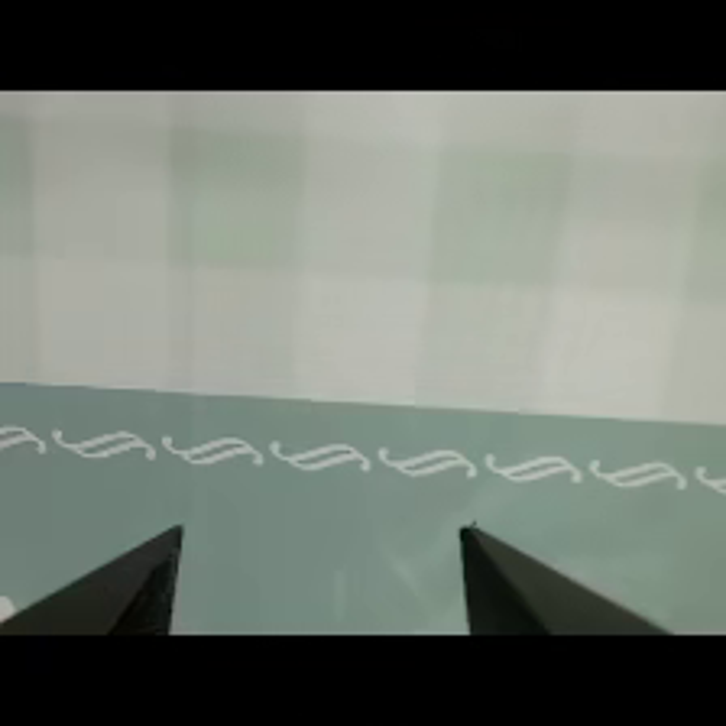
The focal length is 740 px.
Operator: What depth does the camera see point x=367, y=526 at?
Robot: approximately 10.6 inches
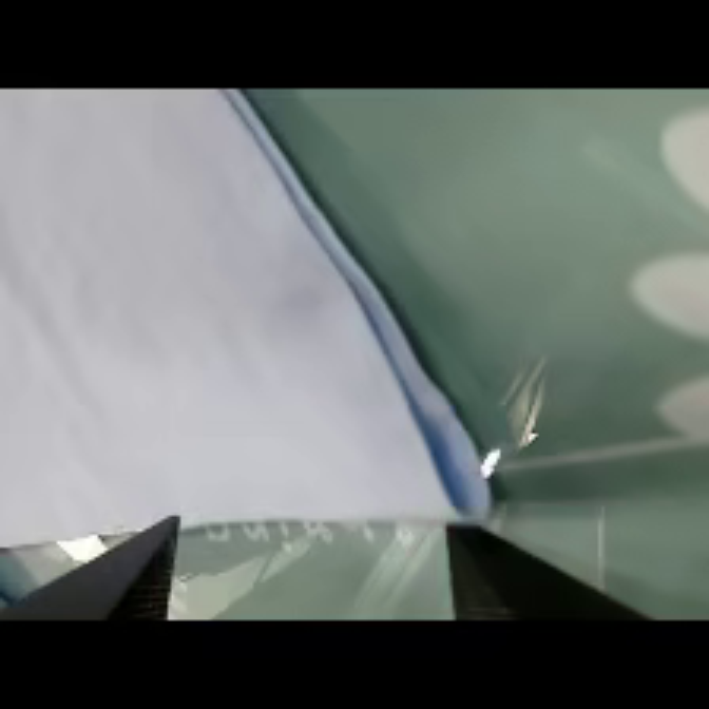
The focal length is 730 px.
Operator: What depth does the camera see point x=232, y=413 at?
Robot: approximately 8.2 inches
